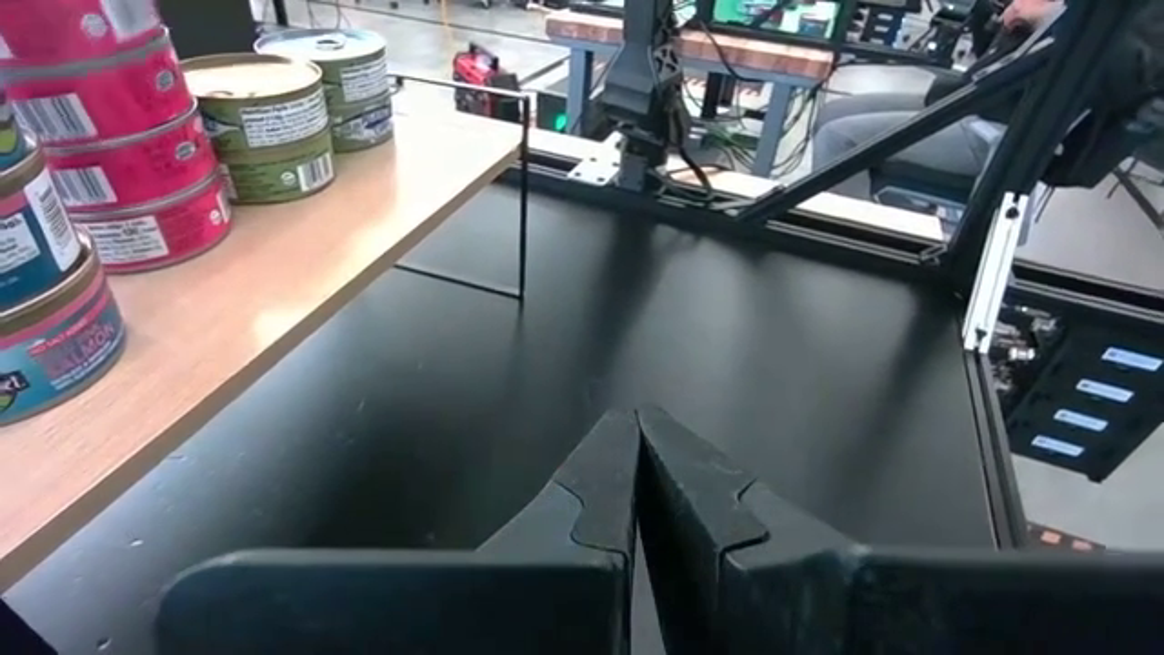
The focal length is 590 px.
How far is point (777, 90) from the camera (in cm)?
157.4
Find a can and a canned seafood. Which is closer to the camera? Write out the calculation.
Can: at (62, 330), depth ≈ 22.1 cm
Canned seafood: at (151, 235), depth ≈ 28.4 cm
Depths: 22.1 < 28.4
Closer to the camera: can
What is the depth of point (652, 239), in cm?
65.5
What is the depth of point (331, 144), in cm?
41.5
